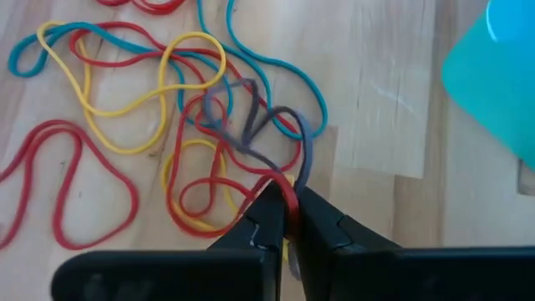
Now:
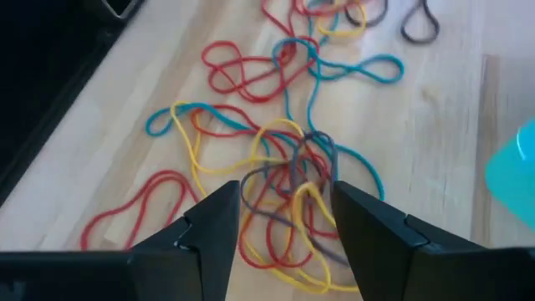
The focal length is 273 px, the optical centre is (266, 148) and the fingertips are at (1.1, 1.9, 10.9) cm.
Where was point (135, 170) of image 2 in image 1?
[9, 127]
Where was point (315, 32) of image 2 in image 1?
out of view
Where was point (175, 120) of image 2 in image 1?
[49, 51]
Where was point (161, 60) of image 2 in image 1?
out of view
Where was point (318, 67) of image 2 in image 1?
out of view
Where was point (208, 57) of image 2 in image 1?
out of view
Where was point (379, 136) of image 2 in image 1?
[319, 41]
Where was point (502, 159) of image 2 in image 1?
[464, 49]
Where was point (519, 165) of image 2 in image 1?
[485, 51]
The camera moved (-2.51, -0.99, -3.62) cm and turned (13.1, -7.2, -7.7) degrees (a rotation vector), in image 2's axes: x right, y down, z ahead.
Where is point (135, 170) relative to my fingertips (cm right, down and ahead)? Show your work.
In image 1: (9, 127)
Lens distortion: small
Corrected for the turn = (9, 127) rotated by (-13.1, 7.2, 7.7) degrees = (69, 160)
Shift in x = 69 - 135 = -66 px
Pixels from centre = 69 - 266 = -197 px
Depth = (focal length · move right - pixels from centre · move ahead) / shift = (273 · (-2.51) - (-197) · (-3.62)) / (-66) = (-685.23 - 713.14) / (-66) = -1398.37 / (-66) = 21.2 cm
Right of the camera = (x - centre x) · depth / focal length = (135 - 266) · 21.2 / 273 = -10.2 cm
Down from the camera = (y - centre y) · depth / focal length = (170 - 148) · 21.2 / 273 = 1.7 cm
Offset = (right, down, depth) - fingertips = (-10.2, 1.7, 21.2) - (1.1, 1.9, 10.9) = (-11.3, -0.2, 10.3) cm
Between the fingers? no
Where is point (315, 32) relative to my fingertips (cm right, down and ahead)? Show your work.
In image 1: out of view, so can't triangulate
Depth by eye ≈ 23.4 cm
Right of the camera = (x - centre x) · depth / focal length = (315 - 266) · 23.4 / 273 = 4.2 cm
Down from the camera = (y - centre y) · depth / focal length = (32 - 148) · 23.4 / 273 = -9.9 cm
Offset = (right, down, depth) - fingertips = (4.2, -9.9, 23.4) - (1.1, 1.9, 10.9) = (3.1, -11.8, 12.5) cm
Between the fingers? no
